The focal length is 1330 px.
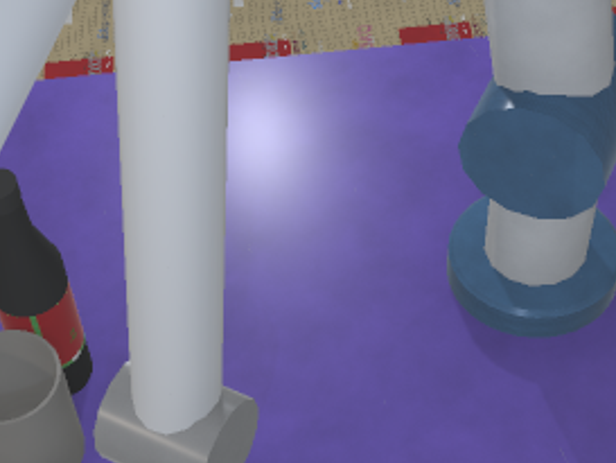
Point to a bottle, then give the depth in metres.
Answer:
[30,278], 0.965 metres

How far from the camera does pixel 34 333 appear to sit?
3.294 feet

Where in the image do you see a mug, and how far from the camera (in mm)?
(12, 391), 1047 mm

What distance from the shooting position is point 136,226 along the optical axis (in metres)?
0.74

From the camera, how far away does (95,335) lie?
1.12m

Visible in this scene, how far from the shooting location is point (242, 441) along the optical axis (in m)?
0.87

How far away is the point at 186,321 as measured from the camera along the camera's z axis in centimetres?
77.2

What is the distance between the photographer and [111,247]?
1.18 metres

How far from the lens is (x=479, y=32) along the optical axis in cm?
252.0
